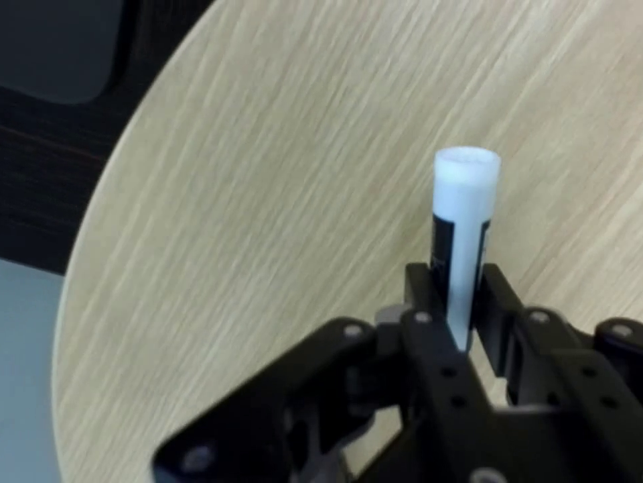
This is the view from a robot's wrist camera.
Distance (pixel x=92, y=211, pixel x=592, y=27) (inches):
8.8
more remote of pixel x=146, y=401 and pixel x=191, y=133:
pixel x=146, y=401
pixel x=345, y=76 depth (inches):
7.8
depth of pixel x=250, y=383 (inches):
4.0
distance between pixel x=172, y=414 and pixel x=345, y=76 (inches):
7.9
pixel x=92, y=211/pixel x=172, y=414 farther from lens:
pixel x=172, y=414
